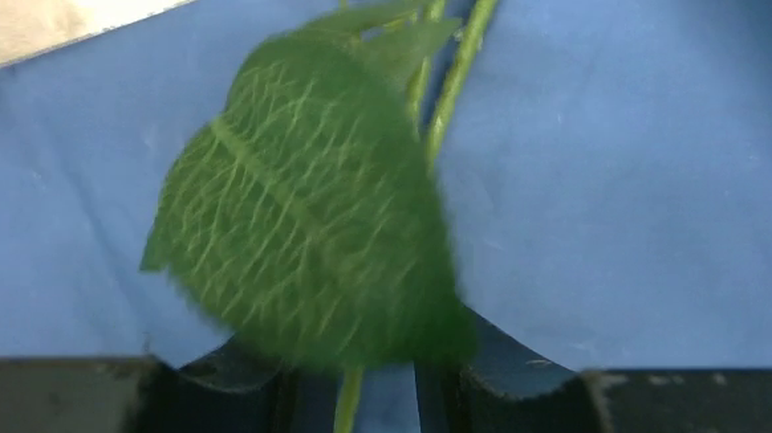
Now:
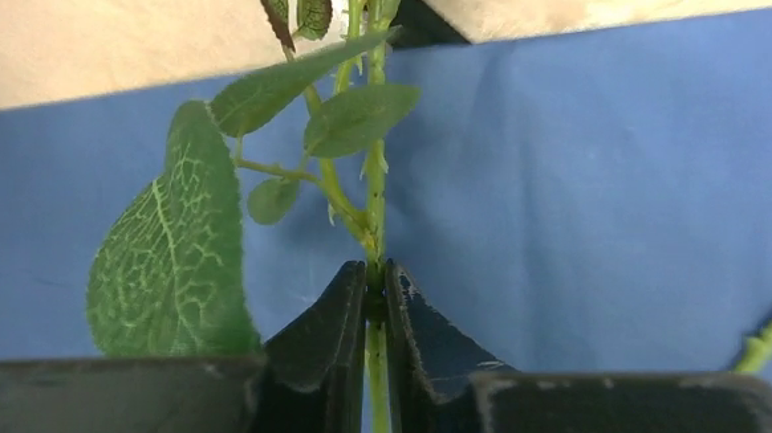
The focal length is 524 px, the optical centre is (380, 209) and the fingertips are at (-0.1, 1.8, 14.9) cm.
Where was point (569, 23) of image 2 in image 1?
[82, 24]
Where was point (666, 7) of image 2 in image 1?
out of view
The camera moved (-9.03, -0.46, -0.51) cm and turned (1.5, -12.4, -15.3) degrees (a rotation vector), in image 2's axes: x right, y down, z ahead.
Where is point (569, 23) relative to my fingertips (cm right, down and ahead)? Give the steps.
In image 1: (82, 24)
Lens distortion: small
With the camera's turn undone = (82, 24) rotated by (-1.5, 12.4, 15.3) degrees = (269, 2)
Parallax in x = 269 - 569 = -300 px
Pixels from centre = 269 - 380 = -111 px
Depth = (focal length × move right - pixels from centre × move ahead) / parallax = (524 × (-9.03) - (-111) × (-0.51)) / (-300) = (-4731.72 - 56.61) / (-300) = -4788.33 / (-300) = 16.0 cm
Right of the camera = (x - centre x) × depth / focal length = (569 - 380) × 16.0 / 524 = 5.8 cm
Down from the camera = (y - centre y) × depth / focal length = (23 - 209) × 16.0 / 524 = -5.7 cm
Offset = (right, down, depth) - fingertips = (5.8, -5.7, 16.0) - (-0.1, 1.8, 14.9) = (5.9, -7.5, 1.1) cm
Would the fingertips close on that exact spot? no
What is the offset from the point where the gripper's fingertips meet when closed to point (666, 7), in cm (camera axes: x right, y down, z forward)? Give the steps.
In image 1: out of view, so can't triangulate
Estimated depth ≈ 15.1 cm
Right of the camera ≈ 8.4 cm
Down from the camera ≈ -5.9 cm
Offset = (right, down, depth) - fingertips = (8.4, -5.9, 15.1) - (-0.1, 1.8, 14.9) = (8.5, -7.7, 0.2) cm
Would the fingertips close on that exact spot? no
